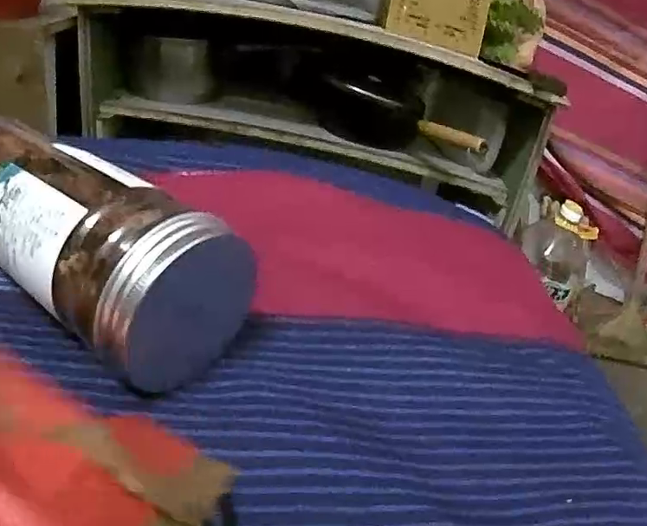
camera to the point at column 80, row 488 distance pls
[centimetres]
about 8.5cm
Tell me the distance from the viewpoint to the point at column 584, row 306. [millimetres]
about 1310mm
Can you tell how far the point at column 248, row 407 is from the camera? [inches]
about 6.5in
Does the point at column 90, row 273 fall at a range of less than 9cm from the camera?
no
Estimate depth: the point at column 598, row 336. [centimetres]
about 124.0cm
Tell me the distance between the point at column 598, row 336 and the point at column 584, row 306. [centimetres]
about 9.9cm
